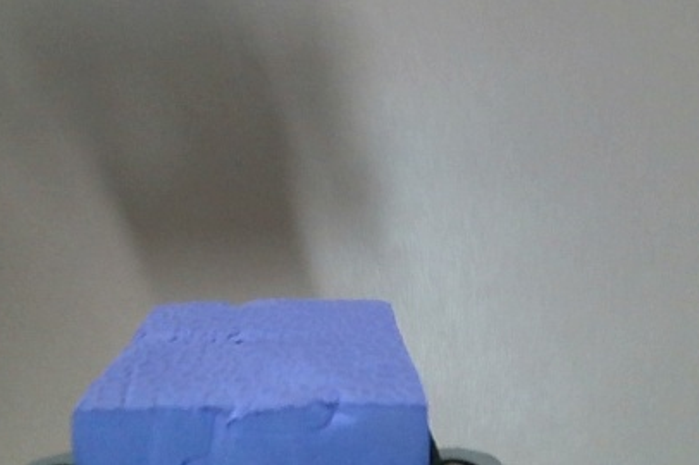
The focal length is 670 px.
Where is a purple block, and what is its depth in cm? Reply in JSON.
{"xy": [252, 440], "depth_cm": 10.7}
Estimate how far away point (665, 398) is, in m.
0.276
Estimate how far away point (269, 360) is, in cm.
12.4
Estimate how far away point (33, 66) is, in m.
0.265
